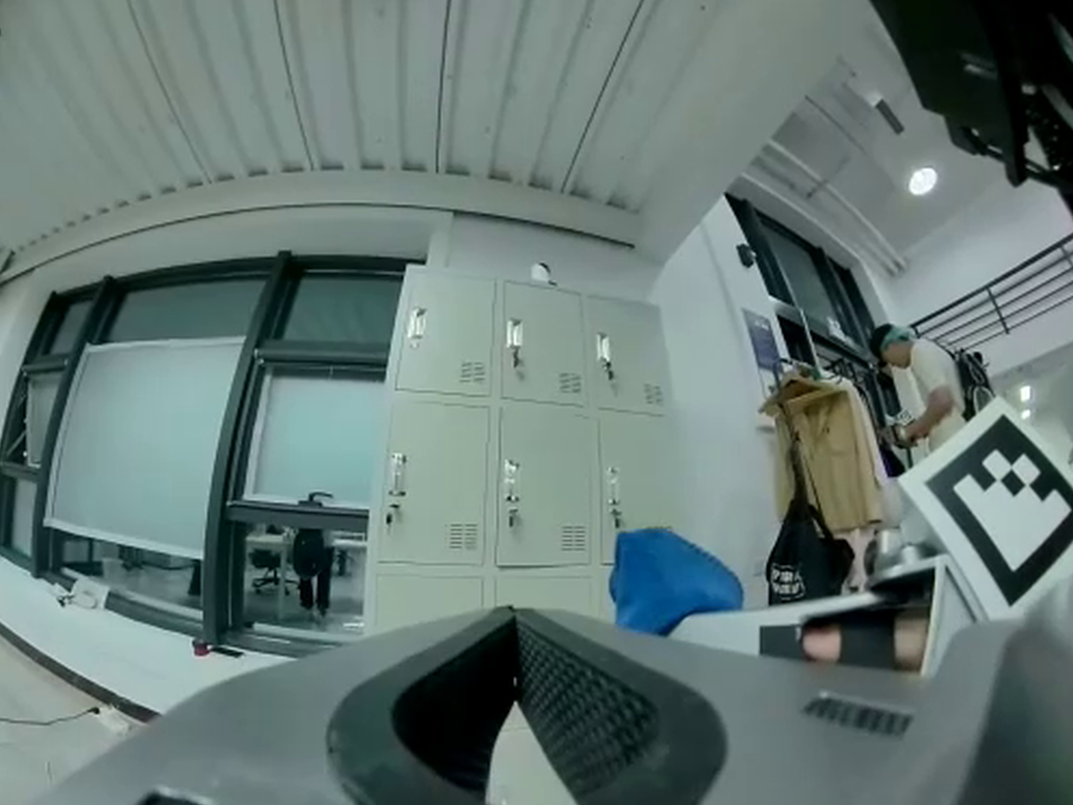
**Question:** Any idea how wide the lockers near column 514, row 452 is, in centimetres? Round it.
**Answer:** about 27 centimetres

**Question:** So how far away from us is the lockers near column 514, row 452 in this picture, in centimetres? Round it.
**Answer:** about 88 centimetres

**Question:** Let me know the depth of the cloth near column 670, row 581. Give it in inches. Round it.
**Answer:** about 5 inches

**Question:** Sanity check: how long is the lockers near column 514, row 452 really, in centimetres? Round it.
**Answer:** about 44 centimetres

